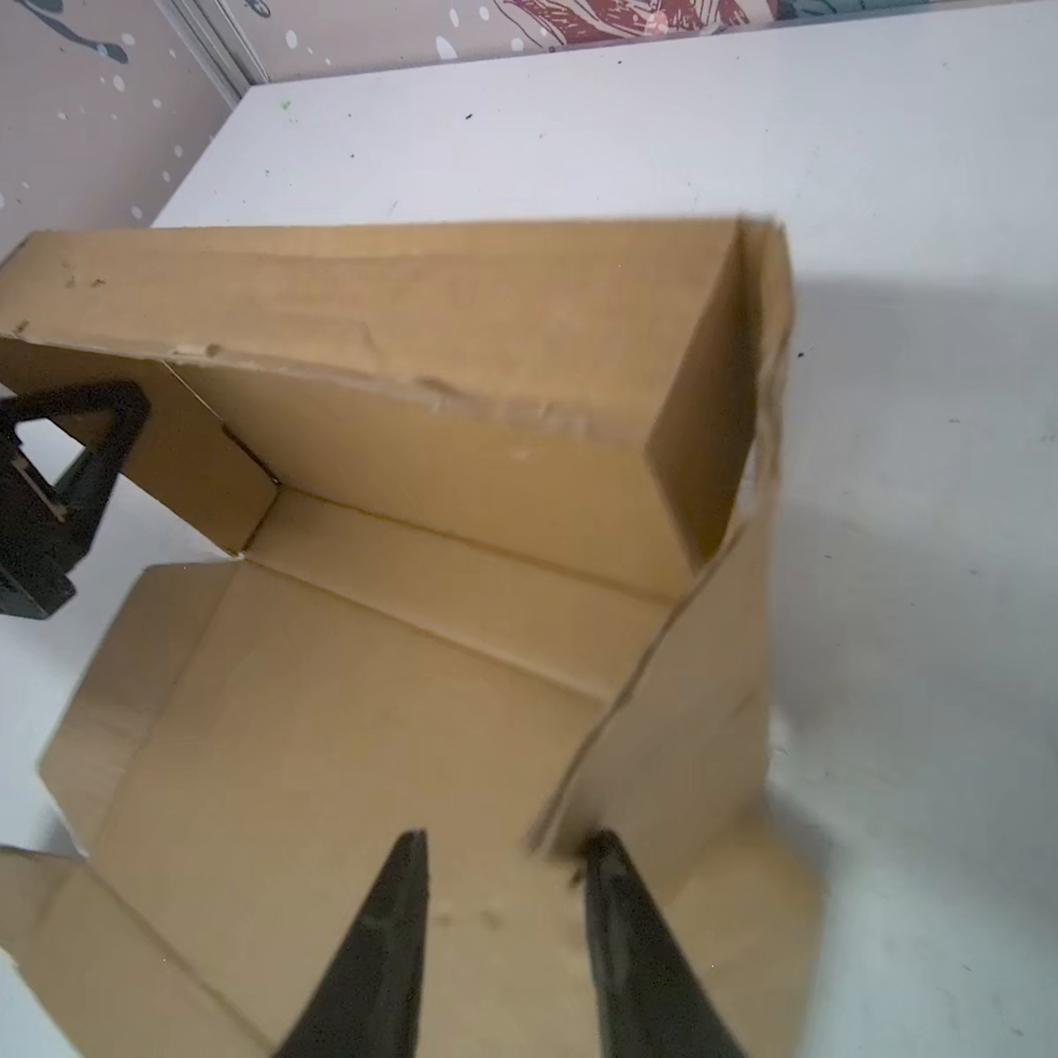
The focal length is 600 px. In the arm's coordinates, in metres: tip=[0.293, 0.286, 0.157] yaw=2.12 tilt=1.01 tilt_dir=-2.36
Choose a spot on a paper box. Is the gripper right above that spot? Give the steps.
Paper box: at (395, 733)
Going straight down, the gripper lands at: (639, 864)
Gap right in the picture ≈ -0.100 m
Gap up in the picture ≈ 0.047 m
Picture right, in the arm's axes = (cos(yaw), sin(yaw)) = (cos(2.12), sin(2.12)) = (-0.522, 0.853)
Picture up, in the arm's axes = (-sin(yaw), cos(yaw)) = (-0.853, -0.522)
Move = gap right × picture right + gap up × picture up = -0.100 × (-0.522, 0.853) + 0.047 × (-0.853, -0.522) = (0.012, -0.110) m
New position = tip + move = (0.293, 0.286) + (0.012, -0.110) = (0.305, 0.176) m
Length of the move = √(0.012² + (-0.110)²) = 0.111 m
Lined up (within 0.02 m)? 0.111 ≥ 0.02, so no
